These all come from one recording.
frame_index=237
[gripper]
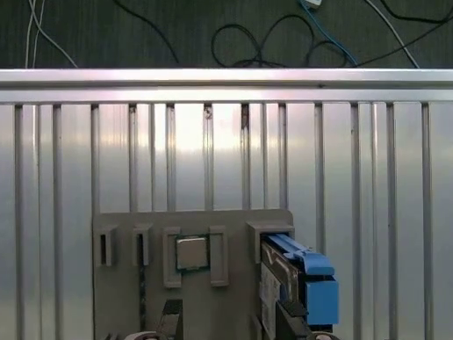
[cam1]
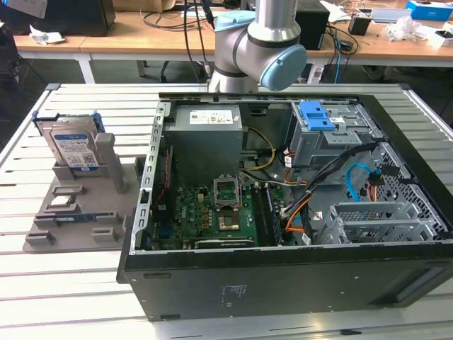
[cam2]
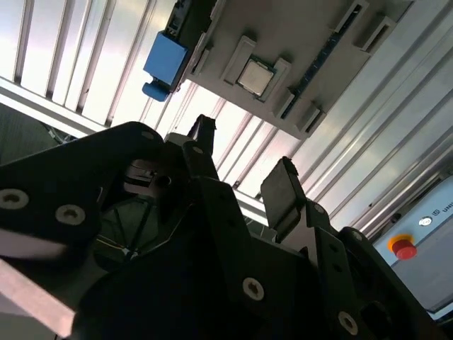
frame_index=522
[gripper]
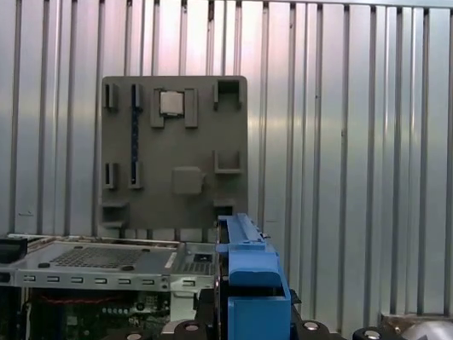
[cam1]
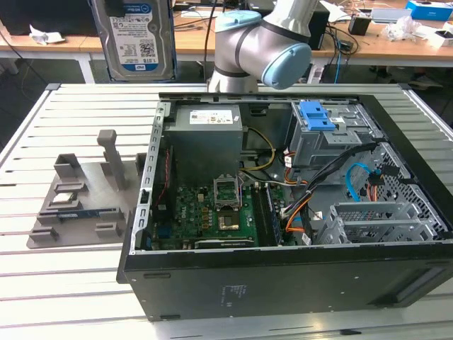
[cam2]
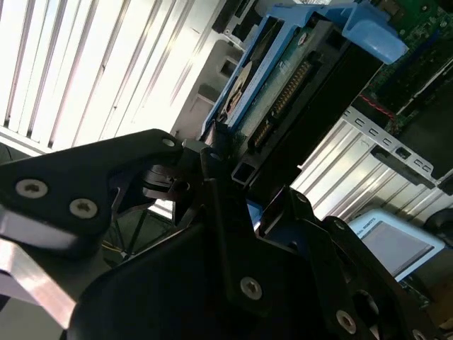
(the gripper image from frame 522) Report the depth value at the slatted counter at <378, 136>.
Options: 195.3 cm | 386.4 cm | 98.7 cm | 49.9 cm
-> 49.9 cm
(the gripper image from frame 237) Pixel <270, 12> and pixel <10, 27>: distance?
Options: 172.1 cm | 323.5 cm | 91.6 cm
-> 91.6 cm
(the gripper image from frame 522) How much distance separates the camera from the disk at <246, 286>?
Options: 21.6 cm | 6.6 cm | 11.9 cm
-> 11.9 cm
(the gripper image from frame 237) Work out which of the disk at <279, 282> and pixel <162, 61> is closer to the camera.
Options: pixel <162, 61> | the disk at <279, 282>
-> the disk at <279, 282>
